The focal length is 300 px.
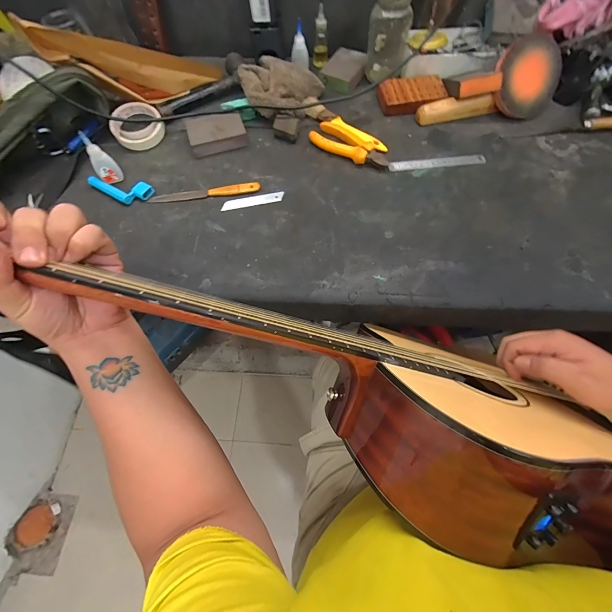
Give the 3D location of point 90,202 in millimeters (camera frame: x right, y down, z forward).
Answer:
(-357, -171, 501)

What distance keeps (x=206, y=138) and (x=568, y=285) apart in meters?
0.612

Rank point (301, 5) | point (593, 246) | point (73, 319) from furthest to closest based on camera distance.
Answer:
point (301, 5)
point (593, 246)
point (73, 319)

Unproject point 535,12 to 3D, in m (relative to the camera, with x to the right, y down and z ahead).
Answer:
(0.409, -0.524, 0.542)

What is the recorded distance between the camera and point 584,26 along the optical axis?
0.548m

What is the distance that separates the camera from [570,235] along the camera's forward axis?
468mm

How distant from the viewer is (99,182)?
0.509 meters

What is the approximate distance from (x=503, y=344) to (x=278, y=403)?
0.848 m

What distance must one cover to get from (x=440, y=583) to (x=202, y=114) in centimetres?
71.8

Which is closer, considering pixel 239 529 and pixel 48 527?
pixel 239 529

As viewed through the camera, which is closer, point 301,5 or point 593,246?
point 593,246

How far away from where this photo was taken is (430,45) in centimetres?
53.6

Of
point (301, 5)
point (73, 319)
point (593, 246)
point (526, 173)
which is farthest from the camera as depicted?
point (301, 5)

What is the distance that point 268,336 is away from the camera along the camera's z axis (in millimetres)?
279

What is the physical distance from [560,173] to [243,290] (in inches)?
22.18

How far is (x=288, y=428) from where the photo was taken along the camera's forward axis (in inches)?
42.18

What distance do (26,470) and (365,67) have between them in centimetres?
140.3

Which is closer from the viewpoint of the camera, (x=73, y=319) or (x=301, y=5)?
(x=73, y=319)

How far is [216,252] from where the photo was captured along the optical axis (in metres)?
0.469

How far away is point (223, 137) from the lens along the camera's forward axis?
0.535 metres

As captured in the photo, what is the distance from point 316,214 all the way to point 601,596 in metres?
0.485

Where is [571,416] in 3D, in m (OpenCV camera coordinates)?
(0.313, 0.130, 0.357)

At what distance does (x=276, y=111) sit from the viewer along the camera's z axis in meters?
0.556
